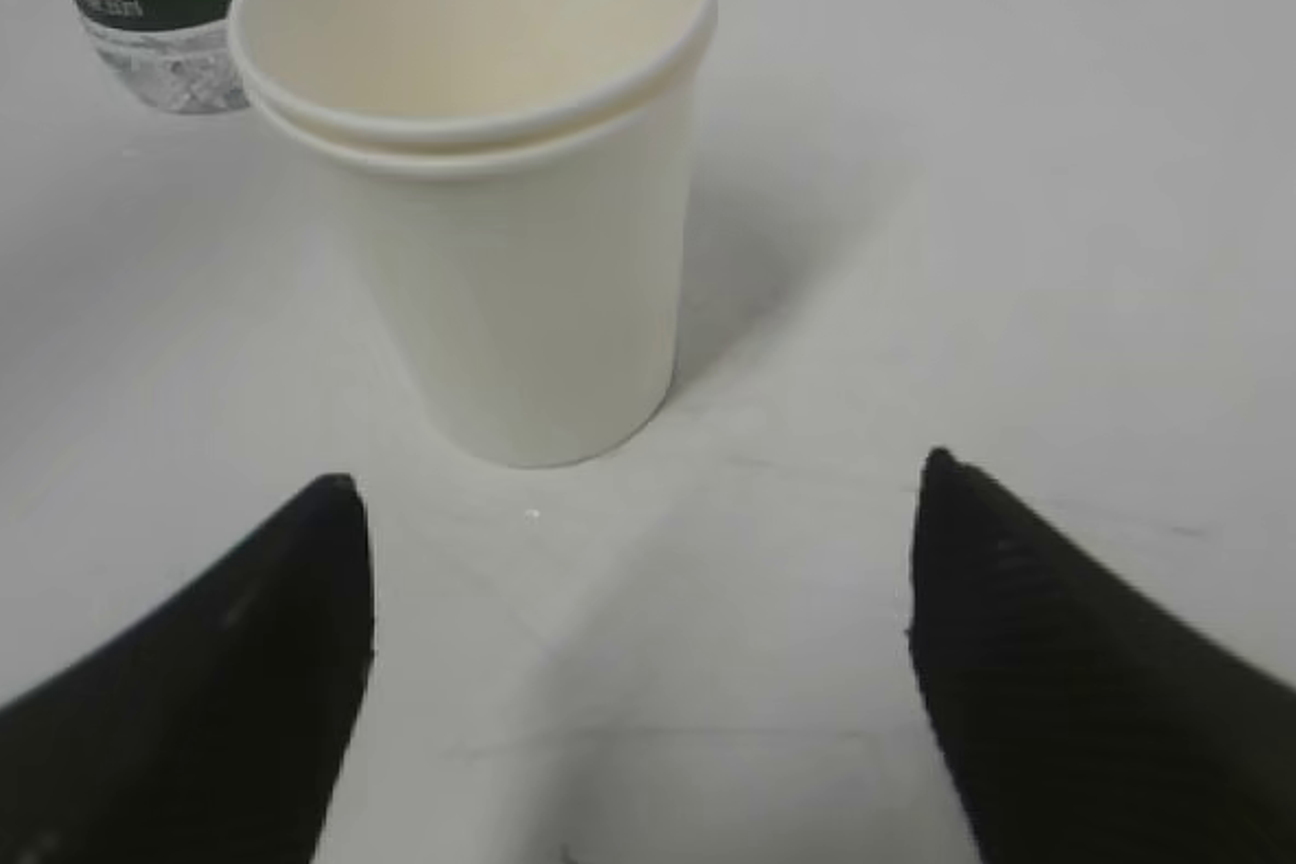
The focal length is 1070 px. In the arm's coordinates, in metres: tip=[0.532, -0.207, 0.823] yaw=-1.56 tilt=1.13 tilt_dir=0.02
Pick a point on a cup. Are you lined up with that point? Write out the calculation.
Cup: pixel (495, 189)
Spot straight below the gripper: (642, 736)
Offset right in the image ≈ -0.019 m
Offset up in the image ≈ 0.050 m
Image right, in the arm's axes = (cos(yaw), sin(yaw)) = (cos(-1.56), sin(-1.56)) = (0.011, -1.000)
Image up, in the arm's axes = (-sin(yaw), cos(yaw)) = (1.000, 0.011)
Move = offset right × image right + offset up × image up = -0.019 × (0.011, -1.000) + 0.050 × (1.000, 0.011) = (0.050, 0.020) m
Target = tip + move = (0.532, -0.207) + (0.050, 0.020) = (0.582, -0.187) m
Length of the move = √(0.050² + 0.020²) = 0.054 m
Lined up (within 0.02 m)? 0.054 ≥ 0.02, so no
